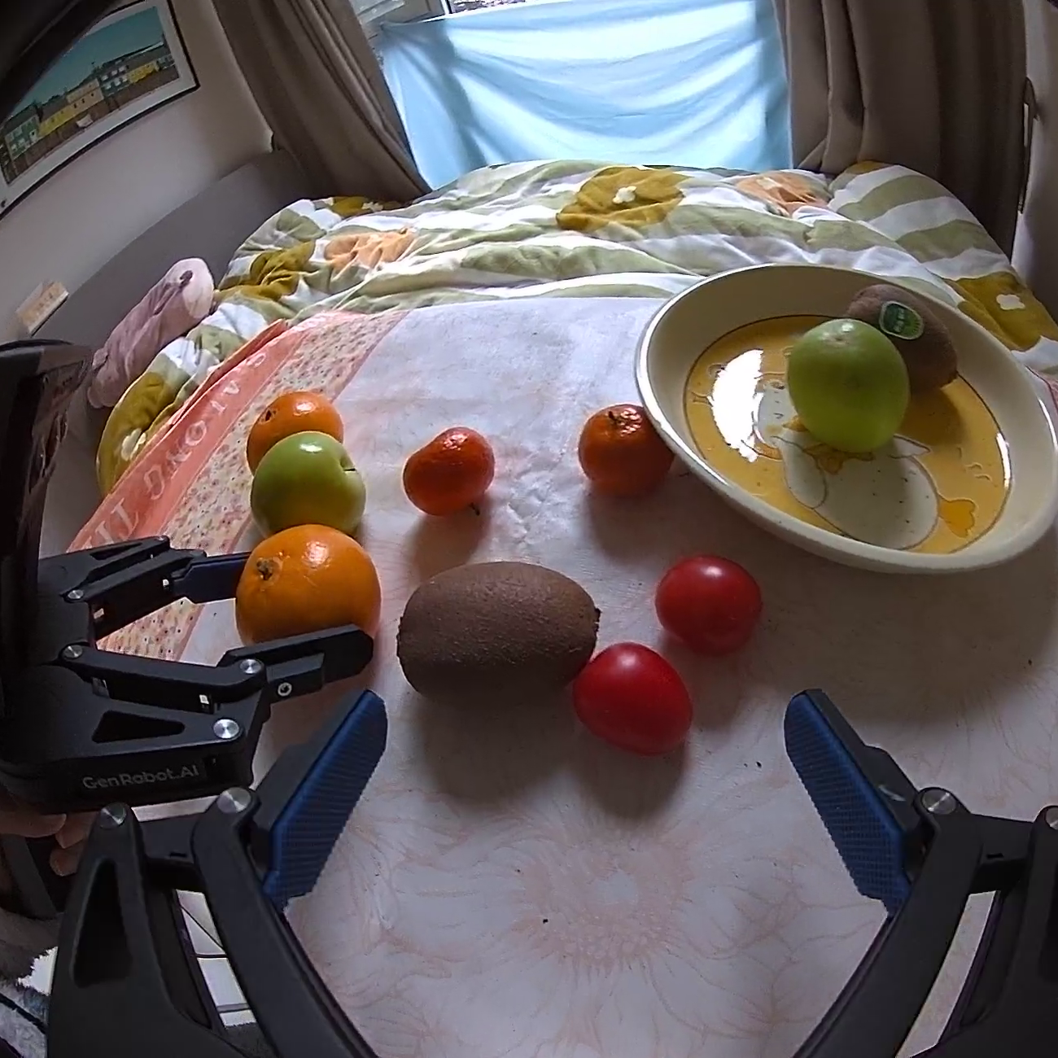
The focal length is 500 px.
Real-world size check: the tomato at pixel column 628, row 696 or the kiwi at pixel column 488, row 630, which is smaller?
Answer: the tomato
To end up at the kiwi, should the green apple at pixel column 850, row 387 be nudged left or right?
Answer: left
Left or right: which way does the tomato at pixel column 628, row 696 travel to reach the green apple in this shot?
Answer: right
Going by the picture alone, is the tomato at pixel column 628, row 696 up or down from the green apple? One word.
Answer: down
Please state whether the kiwi is down or up from the green apple in the image frame.
Answer: down
